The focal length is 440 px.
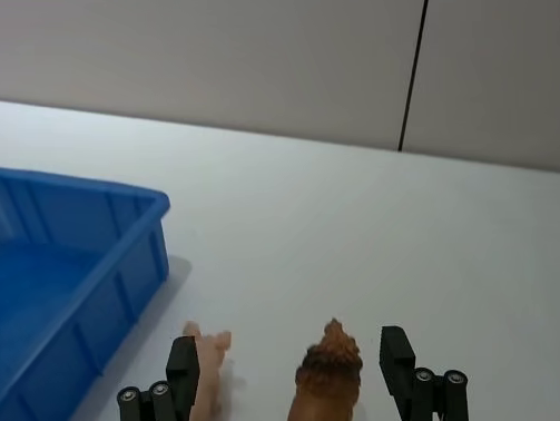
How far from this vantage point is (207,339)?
257mm

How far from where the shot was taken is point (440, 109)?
506 mm

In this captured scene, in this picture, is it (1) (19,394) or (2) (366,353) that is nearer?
(1) (19,394)

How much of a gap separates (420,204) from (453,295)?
12.7 cm

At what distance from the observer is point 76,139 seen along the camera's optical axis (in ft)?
1.854

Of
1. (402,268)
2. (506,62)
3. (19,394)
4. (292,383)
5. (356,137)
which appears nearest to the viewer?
(19,394)

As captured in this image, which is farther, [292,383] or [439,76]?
[439,76]

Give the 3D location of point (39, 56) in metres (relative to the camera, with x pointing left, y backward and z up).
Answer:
(0.334, -0.613, 0.214)

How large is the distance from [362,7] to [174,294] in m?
0.353

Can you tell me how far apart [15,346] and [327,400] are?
0.231 metres

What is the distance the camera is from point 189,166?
1.675 ft

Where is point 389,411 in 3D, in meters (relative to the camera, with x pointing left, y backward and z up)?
(-0.067, -0.264, -0.124)

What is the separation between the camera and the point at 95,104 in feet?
2.083

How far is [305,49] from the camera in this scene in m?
0.513

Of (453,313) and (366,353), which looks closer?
(366,353)

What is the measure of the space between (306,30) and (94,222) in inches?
12.38

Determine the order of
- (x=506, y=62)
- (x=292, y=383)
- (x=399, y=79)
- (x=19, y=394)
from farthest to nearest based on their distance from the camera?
(x=399, y=79), (x=506, y=62), (x=292, y=383), (x=19, y=394)

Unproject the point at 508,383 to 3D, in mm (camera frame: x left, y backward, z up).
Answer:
(-149, -279, -113)

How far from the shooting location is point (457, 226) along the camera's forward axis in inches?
16.30

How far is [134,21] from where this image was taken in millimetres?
552

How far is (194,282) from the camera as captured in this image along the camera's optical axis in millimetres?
356

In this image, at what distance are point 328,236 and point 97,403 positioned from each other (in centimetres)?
23.3

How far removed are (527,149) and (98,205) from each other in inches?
17.94
